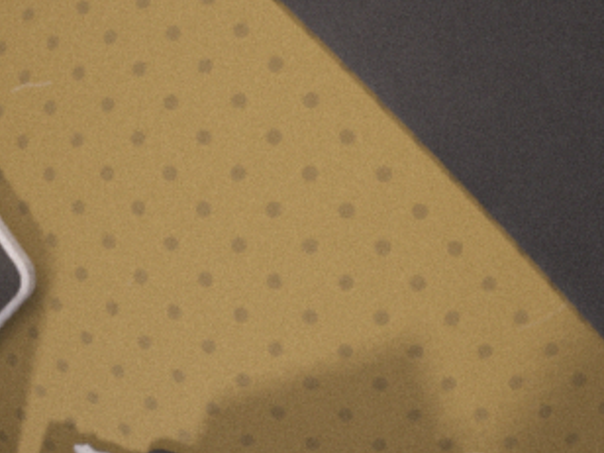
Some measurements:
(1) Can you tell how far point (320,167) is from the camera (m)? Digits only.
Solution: 0.196
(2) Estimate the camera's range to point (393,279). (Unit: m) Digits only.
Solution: 0.197
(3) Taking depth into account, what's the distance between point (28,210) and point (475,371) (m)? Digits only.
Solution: 0.174
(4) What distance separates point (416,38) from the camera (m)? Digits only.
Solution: 0.995
